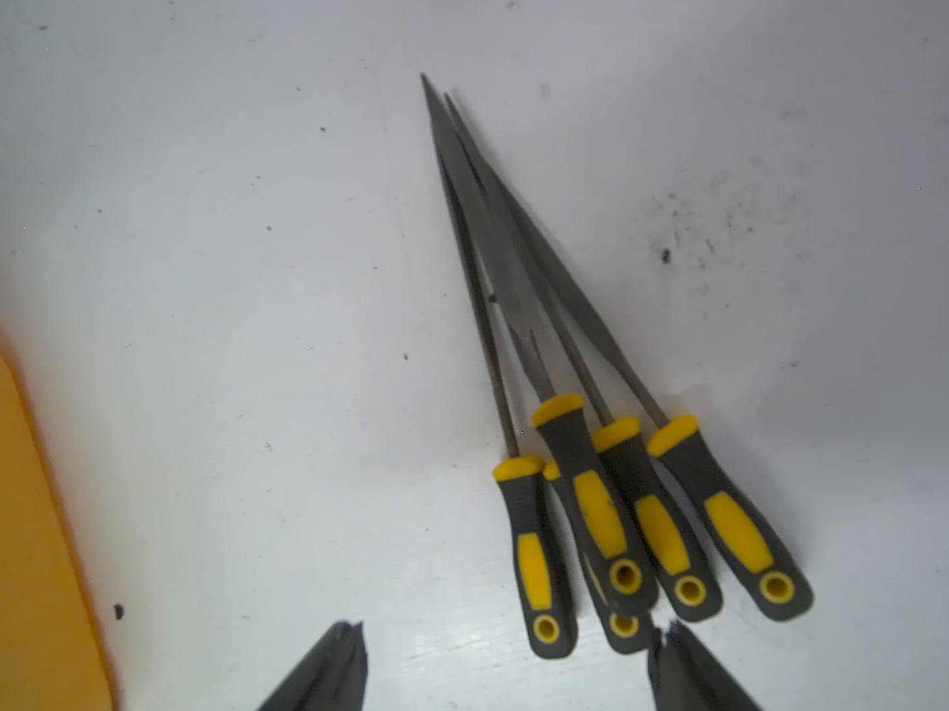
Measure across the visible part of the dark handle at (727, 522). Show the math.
Physical span ≈ 1.4 cm
Endpoints: (710, 535), (753, 505)
Span in the image = √((753 − 710)² + (535 − 505)²) = 52 px
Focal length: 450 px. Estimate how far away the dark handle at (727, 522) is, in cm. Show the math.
Distance = focal length × physical span / span in the image = 450 × 1.4 / 52 = 12.1 cm
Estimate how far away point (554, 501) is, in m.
0.150
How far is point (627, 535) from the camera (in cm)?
12.5
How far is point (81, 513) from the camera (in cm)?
21.5
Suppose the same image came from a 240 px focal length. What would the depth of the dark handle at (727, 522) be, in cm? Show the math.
Distance = focal length × physical span / span in the image = 240 × 1.4 / 52 = 6.5 cm
